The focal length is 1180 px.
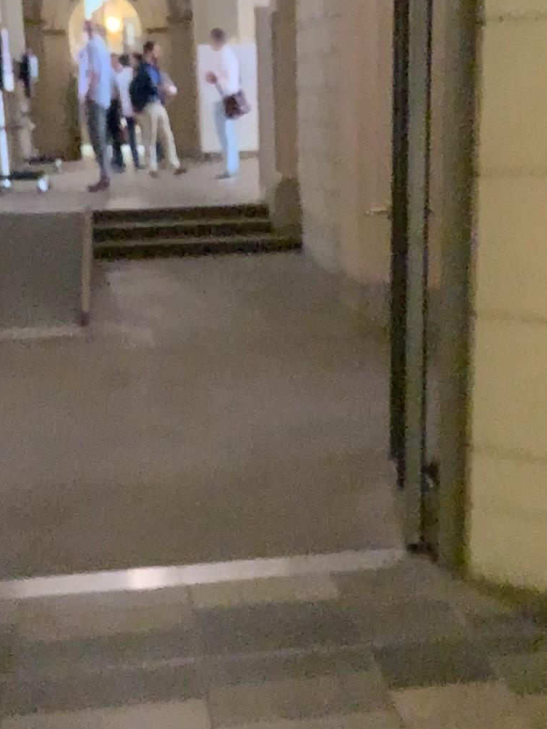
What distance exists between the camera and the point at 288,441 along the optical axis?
4.98 m

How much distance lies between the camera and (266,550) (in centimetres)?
386

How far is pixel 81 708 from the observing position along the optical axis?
287 cm

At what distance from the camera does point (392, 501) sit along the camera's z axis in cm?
424

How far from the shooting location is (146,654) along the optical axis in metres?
3.15
